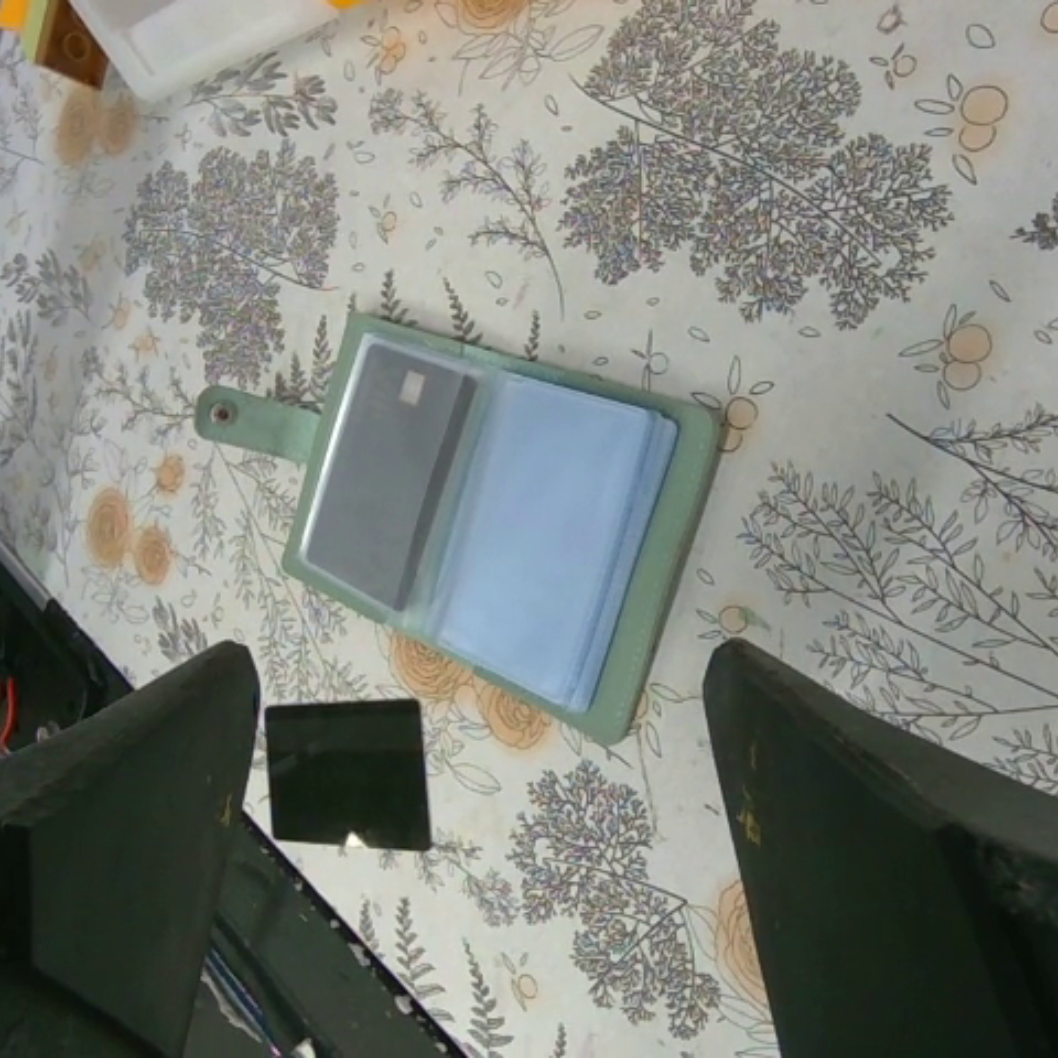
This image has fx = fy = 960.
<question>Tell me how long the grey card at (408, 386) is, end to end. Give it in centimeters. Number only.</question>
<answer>8.8</answer>
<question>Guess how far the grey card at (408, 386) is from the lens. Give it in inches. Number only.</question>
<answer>13.3</answer>
